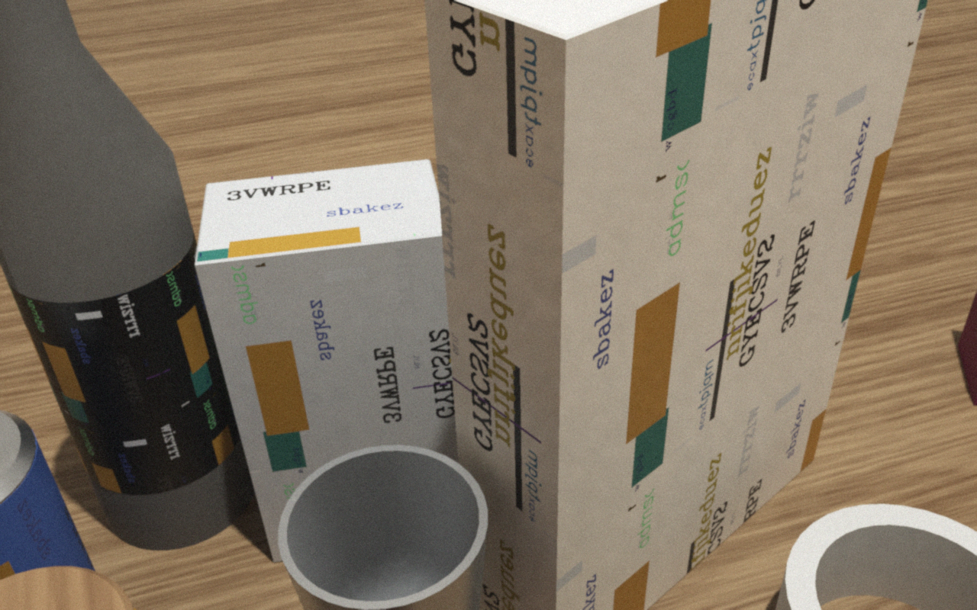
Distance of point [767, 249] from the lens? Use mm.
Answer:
343
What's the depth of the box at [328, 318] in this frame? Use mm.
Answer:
368
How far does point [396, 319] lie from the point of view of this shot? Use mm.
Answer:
374
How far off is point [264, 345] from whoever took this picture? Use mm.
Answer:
371
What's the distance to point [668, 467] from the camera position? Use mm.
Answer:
367
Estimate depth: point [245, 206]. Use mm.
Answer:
376
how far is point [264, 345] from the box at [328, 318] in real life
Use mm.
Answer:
28
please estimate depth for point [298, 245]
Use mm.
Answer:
351
